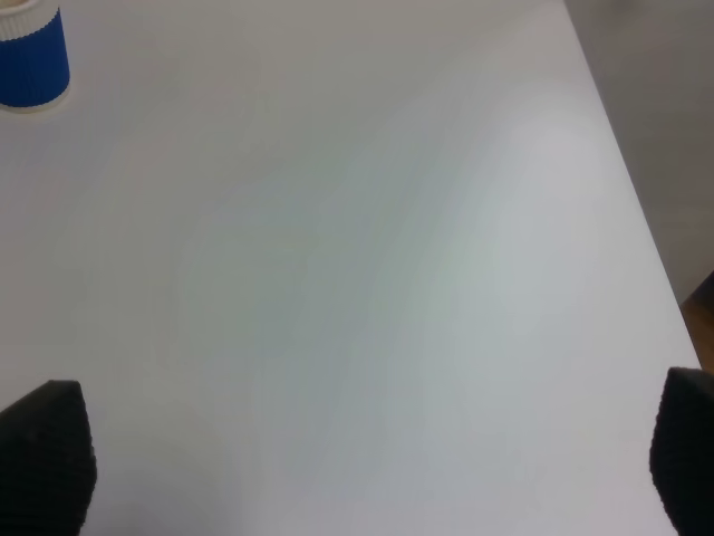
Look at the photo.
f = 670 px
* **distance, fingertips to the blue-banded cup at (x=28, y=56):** 350mm
